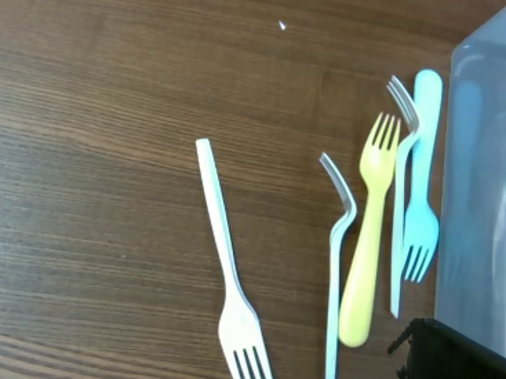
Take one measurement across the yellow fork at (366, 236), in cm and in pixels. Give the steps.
Real span ≈ 16.6 cm
Edge pixels: (349, 346), (385, 115)
Span in pixels = √((385 - 349)² + (346 - 115)²) = 234 px
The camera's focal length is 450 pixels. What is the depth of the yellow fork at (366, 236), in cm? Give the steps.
Depth = focal length × real span / span in pixels = 450 × 16.6 / 234 = 31.9 cm
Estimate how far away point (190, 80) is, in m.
0.316
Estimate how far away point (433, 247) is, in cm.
30.4
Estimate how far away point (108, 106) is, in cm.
30.3
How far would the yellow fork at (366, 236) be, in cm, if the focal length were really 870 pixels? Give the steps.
Depth = focal length × real span / span in pixels = 870 × 16.6 / 234 = 61.7 cm
